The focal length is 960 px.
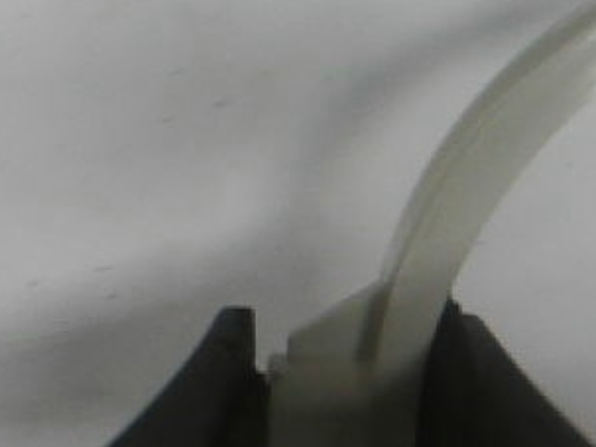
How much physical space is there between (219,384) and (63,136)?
0.101m

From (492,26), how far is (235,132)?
58 mm

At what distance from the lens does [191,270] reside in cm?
19.5

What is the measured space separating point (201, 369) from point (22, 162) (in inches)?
3.83

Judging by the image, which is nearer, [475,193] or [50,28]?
[475,193]

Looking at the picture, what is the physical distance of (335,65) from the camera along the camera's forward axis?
19.5cm

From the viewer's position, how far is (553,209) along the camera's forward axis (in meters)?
0.201

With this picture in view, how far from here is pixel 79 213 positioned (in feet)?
0.631

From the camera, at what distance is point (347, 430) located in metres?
0.124

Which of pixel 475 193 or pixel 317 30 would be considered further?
pixel 317 30

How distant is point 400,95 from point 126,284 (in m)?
0.067

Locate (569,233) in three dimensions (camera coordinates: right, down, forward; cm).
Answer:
(5.7, 0.2, 20.2)

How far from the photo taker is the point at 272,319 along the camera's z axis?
197 mm

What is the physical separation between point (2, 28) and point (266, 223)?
0.208ft

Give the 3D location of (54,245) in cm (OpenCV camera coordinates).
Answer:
(-4.7, 0.4, 19.2)

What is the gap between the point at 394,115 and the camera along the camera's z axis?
197 mm

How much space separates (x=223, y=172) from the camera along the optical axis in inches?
7.66

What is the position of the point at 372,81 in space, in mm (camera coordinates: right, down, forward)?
(15, -29, 196)

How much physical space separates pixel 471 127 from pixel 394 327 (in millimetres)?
27

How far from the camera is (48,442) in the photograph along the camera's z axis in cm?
19.5

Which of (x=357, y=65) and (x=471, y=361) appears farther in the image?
(x=357, y=65)
